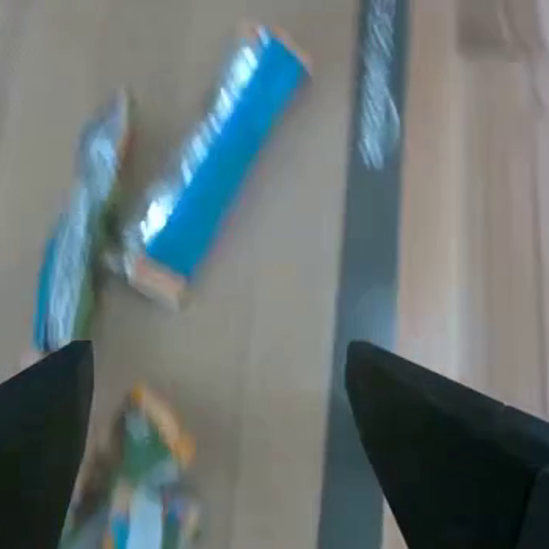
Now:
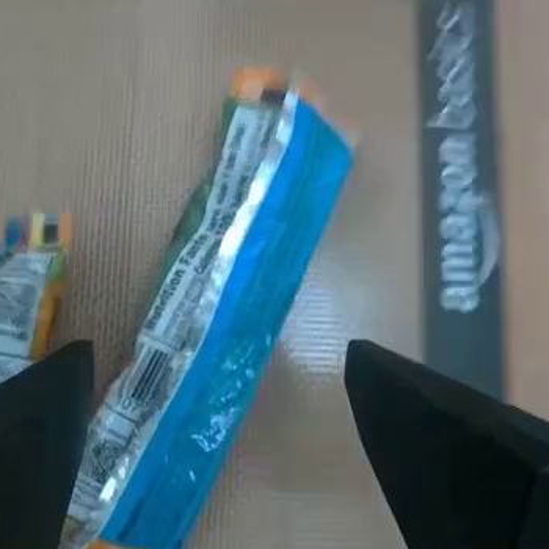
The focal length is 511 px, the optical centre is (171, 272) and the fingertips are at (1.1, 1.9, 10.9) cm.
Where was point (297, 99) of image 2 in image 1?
[270, 39]
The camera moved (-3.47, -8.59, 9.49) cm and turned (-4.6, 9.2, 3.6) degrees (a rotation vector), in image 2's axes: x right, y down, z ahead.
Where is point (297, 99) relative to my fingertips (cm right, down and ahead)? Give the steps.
Same point in image 1: (270, 39)
Lens distortion: small
Corrected for the turn = (270, 39) rotated by (4.6, -9.2, -3.6) degrees = (173, -12)
Parallax in x = 173 - 297 = -124 px
Pixels from centre = 173 - 171 = 2 px
Depth = (focal length * move right - pixels from centre * move ahead) / parallax = (511 * (-3.47) - 2 * 9.49) / (-124) = (-1773.17 - 18.98) / (-124) = -1792.15 / (-124) = 14.5 cm
Right of the camera = (x - centre x) * depth / focal length = (297 - 171) * 14.5 / 511 = 3.6 cm
Down from the camera = (y - centre y) * depth / focal length = (99 - 272) * 14.5 / 511 = -4.9 cm
Offset = (right, down, depth) - fingertips = (3.6, -4.9, 14.5) - (1.1, 1.9, 10.9) = (2.5, -6.8, 3.6) cm
Between the fingers? no
